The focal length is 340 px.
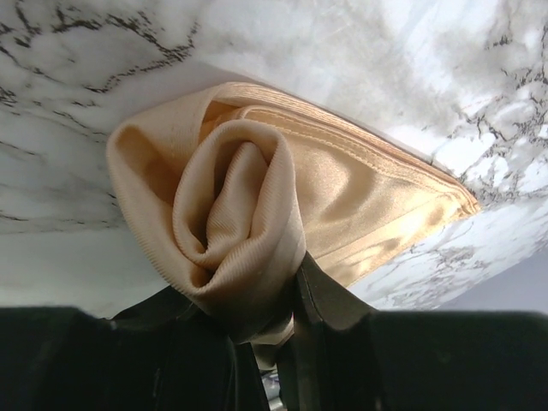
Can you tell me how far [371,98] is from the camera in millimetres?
110

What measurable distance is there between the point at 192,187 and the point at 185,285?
2.5 cm

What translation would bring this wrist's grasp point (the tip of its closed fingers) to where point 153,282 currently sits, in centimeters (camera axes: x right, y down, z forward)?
(-5.0, 1.4, 0.4)

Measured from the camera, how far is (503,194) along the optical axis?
0.799ft

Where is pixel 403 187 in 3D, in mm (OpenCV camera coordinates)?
(66, -11, 172)

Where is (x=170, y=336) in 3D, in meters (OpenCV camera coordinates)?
(-0.018, 0.021, 0.056)

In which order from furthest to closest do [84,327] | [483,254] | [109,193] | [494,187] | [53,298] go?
[483,254], [494,187], [53,298], [109,193], [84,327]

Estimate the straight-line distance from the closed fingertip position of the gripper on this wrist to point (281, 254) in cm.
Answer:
4.9

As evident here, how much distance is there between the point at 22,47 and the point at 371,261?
0.23 metres

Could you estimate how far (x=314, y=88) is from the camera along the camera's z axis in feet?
0.32

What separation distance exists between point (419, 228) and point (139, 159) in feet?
0.66

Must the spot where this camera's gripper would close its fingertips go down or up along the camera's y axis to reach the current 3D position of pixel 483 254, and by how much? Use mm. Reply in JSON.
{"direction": "down", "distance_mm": 36}

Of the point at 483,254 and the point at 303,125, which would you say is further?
the point at 483,254

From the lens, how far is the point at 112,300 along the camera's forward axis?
15.2 centimetres

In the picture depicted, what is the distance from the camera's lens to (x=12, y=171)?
0.270ft

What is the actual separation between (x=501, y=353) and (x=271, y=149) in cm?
7.5

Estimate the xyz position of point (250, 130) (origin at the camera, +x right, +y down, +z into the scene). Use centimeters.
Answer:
(-0.7, -2.2, 9.2)

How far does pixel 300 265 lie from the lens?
114 millimetres

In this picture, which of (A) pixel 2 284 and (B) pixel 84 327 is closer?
(B) pixel 84 327

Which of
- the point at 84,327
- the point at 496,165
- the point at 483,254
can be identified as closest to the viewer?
the point at 84,327

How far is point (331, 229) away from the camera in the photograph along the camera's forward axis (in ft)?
0.58

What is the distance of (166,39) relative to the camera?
0.07 meters

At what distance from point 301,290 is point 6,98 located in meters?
0.08

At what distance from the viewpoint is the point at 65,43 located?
0.07 metres

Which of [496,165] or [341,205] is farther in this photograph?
[496,165]

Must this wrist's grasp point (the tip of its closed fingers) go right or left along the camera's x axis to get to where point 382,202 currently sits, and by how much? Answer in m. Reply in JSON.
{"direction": "right", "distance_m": 0.062}

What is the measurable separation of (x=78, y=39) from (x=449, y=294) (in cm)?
65.3
